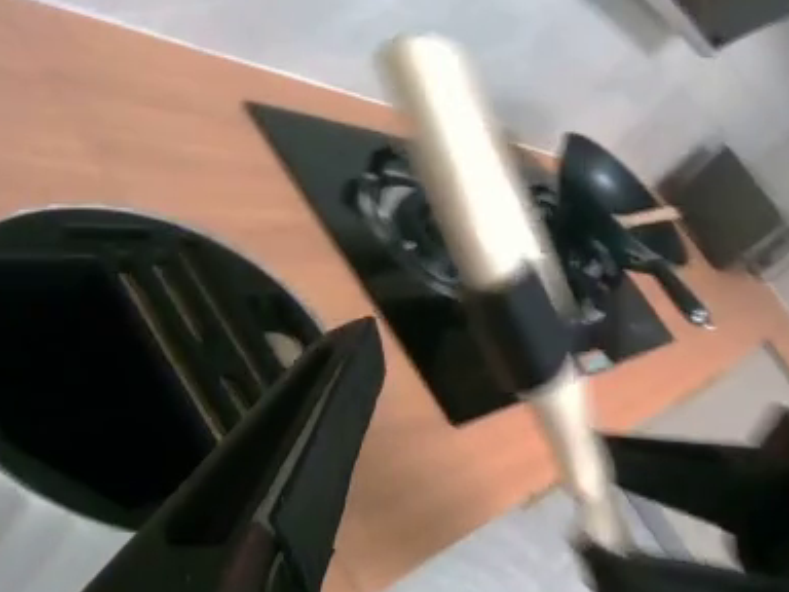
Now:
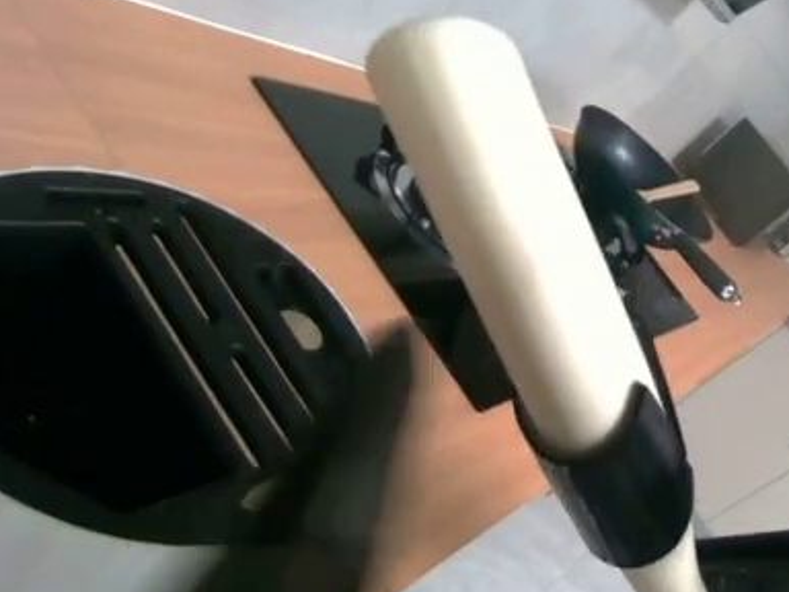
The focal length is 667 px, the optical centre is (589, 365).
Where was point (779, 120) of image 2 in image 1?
[760, 149]
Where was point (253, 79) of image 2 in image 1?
[246, 103]
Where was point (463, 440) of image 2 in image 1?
[438, 454]
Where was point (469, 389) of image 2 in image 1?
[446, 403]
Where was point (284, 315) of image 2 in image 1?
[268, 337]
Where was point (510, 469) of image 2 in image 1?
[485, 482]
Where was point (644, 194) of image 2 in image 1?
[621, 219]
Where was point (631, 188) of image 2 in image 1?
[609, 212]
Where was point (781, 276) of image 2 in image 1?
[761, 300]
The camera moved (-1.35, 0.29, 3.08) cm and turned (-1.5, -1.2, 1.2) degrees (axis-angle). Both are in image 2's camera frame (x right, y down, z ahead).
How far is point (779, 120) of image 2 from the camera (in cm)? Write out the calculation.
Same point in image 1: (760, 149)
Lens distortion: small
Corrected for the turn = (760, 149) rotated by (1.5, 1.2, -1.2) degrees = (772, 125)
Shift in x = 772 - 779 = -7 px, too small to triangulate
Depth by eye ~ 211.5 cm
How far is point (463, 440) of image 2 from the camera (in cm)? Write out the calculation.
Same point in image 1: (438, 454)
Lens distortion: small
Corrected for the turn = (438, 454) rotated by (1.5, 1.2, -1.2) degrees = (455, 439)
Shift in x = 455 - 463 = -8 px, too small to triangulate
Depth by eye ~ 60.0 cm
